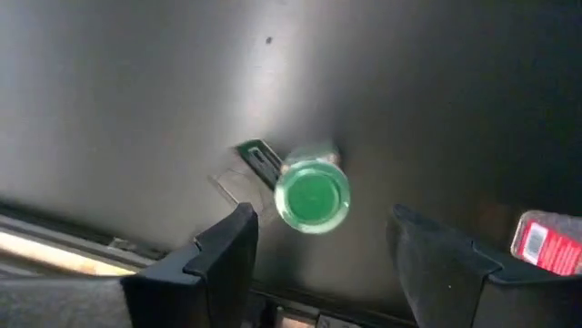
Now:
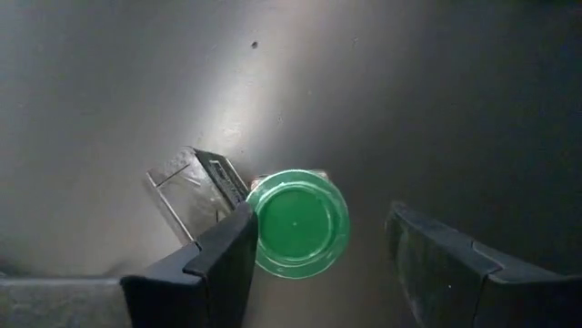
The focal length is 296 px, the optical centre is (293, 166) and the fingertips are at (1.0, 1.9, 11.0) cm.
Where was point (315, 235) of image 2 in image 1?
[329, 207]
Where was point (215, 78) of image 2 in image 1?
[241, 75]
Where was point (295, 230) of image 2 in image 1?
[313, 202]
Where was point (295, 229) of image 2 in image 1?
[313, 202]
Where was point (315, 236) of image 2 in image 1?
[329, 208]
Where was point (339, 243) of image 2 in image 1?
[344, 208]
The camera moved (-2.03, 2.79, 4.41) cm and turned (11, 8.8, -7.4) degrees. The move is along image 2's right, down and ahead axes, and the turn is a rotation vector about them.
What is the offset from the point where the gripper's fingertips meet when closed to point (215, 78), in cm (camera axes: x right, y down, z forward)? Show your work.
In image 1: (241, 75)
Lens distortion: small
Corrected for the turn = (241, 75) rotated by (-11, -8.8, 7.4) degrees = (204, 124)
Disparity in y = 124 − 78 = 46 px
Pixels from centre = 124 − 166 = -42 px
Depth = (focal length × move down − pixels from centre × move ahead) ÷ disparity = (296 × 2.79 − (-42) × 4.41) ÷ 46 = (825.84 − (-185.22)) ÷ 46 = 1011.06 ÷ 46 = 22.0 cm
Right of the camera = (x − centre x) × depth ÷ focal length = (215 − 293) × 22.0 ÷ 296 = -5.8 cm
Down from the camera = (y − centre y) × depth ÷ focal length = (78 − 166) × 22.0 ÷ 296 = -6.5 cm
Offset = (right, down, depth) − fingertips = (-5.8, -6.5, 22.0) − (1.0, 1.9, 11.0) = (-6.8, -8.4, 11.0) cm
Between the fingers? no
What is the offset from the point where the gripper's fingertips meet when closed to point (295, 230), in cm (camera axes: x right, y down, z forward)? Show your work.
In image 1: (313, 202)
Lens distortion: small
Corrected for the turn = (313, 202) rotated by (-11, -8.8, 7.4) degrees = (258, 261)
Disparity in x = 258 − 295 = -37 px
Pixels from centre = 258 − 293 = -35 px
Depth = (focal length × move right − pixels from centre × move ahead) ÷ disparity = (296 × (-2.03) − (-35) × 4.41) ÷ (-37) = (-600.88 − (-154.35)) ÷ (-37) = -446.53 ÷ (-37) = 12.1 cm
Right of the camera = (x − centre x) × depth ÷ focal length = (295 − 293) × 12.1 ÷ 296 = 0.1 cm
Down from the camera = (y − centre y) × depth ÷ focal length = (230 − 166) × 12.1 ÷ 296 = 2.6 cm
Offset = (right, down, depth) − fingertips = (0.1, 2.6, 12.1) − (1.0, 1.9, 11.0) = (-0.9, 0.7, 1.1) cm
Between the fingers? maybe
